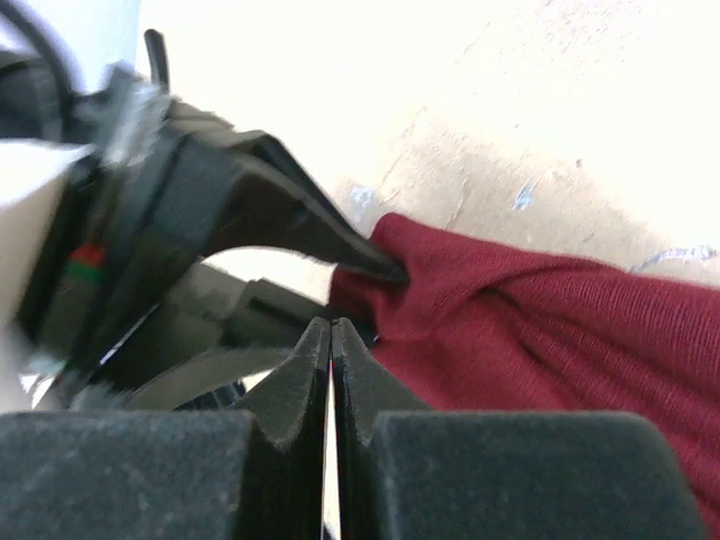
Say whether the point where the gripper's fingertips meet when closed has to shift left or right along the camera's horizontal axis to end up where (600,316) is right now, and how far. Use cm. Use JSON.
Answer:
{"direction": "right", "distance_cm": 7.8}

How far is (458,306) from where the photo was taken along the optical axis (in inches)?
7.00

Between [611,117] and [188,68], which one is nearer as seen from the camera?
[611,117]

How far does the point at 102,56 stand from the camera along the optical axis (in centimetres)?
46.4

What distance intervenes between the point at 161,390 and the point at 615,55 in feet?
0.527

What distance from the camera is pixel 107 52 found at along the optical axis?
46.3 cm

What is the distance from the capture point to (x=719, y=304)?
12.4 cm

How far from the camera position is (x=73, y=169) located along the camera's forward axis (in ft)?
0.352

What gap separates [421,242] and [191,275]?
86mm

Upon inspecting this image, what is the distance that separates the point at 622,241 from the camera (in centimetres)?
15.0

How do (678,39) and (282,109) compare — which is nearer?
(678,39)

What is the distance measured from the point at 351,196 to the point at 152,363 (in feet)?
0.449

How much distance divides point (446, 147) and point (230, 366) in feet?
0.383

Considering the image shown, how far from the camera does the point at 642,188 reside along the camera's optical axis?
0.144 m

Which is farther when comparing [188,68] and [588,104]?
[188,68]

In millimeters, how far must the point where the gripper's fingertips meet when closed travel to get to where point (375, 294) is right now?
53

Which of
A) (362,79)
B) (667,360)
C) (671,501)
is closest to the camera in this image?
(671,501)

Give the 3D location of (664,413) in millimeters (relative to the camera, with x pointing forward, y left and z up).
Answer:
(135, -82, -39)

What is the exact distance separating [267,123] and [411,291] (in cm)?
15.8

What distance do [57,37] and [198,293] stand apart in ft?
1.368

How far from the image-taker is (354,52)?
0.228 metres

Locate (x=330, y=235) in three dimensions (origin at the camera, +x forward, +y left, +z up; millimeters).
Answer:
(148, 9, 10)

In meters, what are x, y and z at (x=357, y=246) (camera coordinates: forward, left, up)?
(0.163, 0.001, 0.008)

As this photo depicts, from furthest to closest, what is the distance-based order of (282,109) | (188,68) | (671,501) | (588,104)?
(188,68)
(282,109)
(588,104)
(671,501)

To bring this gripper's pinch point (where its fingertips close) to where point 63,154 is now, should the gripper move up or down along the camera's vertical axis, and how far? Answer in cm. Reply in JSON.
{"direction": "up", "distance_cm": 4.4}

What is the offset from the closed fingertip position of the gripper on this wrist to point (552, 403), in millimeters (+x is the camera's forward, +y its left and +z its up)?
(6, -70, -24)

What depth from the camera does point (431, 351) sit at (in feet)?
0.615
